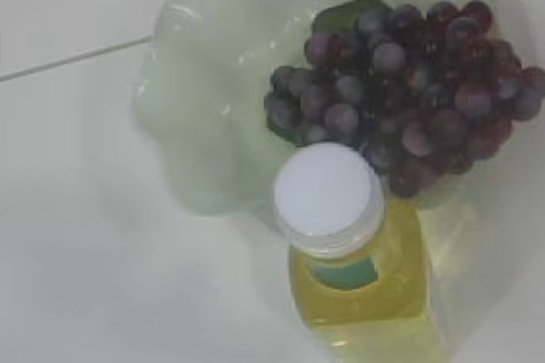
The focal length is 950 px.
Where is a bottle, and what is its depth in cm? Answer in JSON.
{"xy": [357, 259], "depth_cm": 37.2}
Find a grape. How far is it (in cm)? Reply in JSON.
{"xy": [388, 57], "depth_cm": 51.4}
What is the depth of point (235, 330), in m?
0.557
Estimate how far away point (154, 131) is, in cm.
56.0
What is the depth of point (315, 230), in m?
0.347
